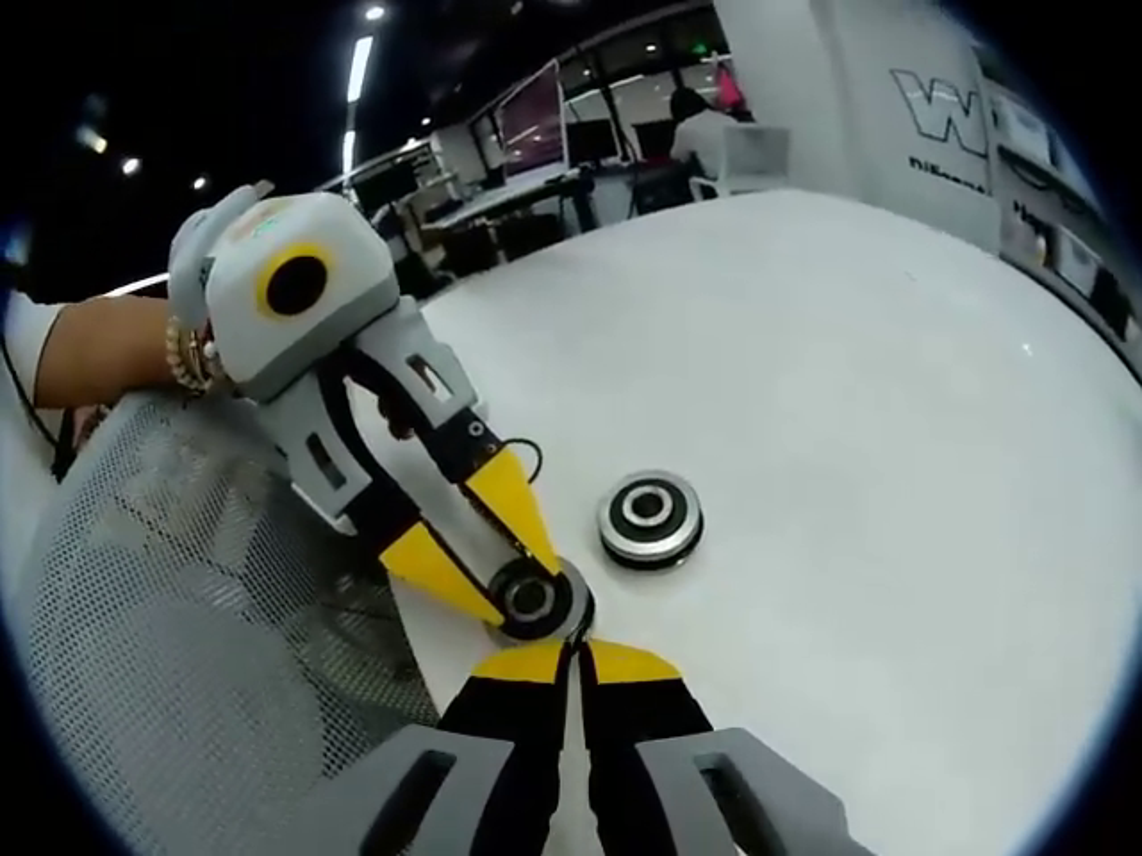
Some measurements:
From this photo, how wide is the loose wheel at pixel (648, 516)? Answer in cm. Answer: 4.1
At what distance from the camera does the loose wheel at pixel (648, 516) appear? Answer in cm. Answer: 14.6
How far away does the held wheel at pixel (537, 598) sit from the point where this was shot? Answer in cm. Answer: 13.1
